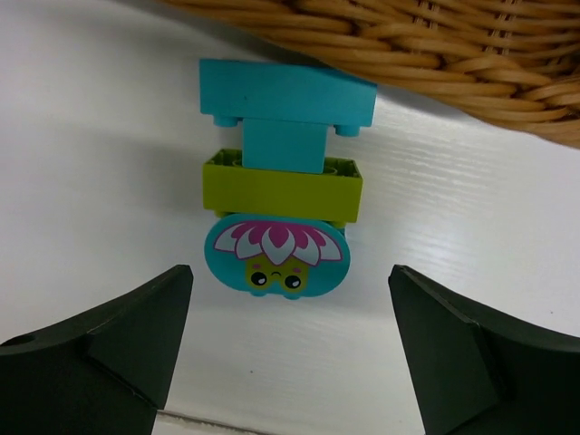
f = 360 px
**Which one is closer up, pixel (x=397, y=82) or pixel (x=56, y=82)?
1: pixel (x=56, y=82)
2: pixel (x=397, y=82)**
2

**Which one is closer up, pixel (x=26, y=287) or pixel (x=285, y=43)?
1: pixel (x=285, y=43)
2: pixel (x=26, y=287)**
1

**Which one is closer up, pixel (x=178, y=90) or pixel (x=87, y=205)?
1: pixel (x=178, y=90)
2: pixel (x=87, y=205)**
1

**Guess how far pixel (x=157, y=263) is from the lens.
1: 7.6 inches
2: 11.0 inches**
1

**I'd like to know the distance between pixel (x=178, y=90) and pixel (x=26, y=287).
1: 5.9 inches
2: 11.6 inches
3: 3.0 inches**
1

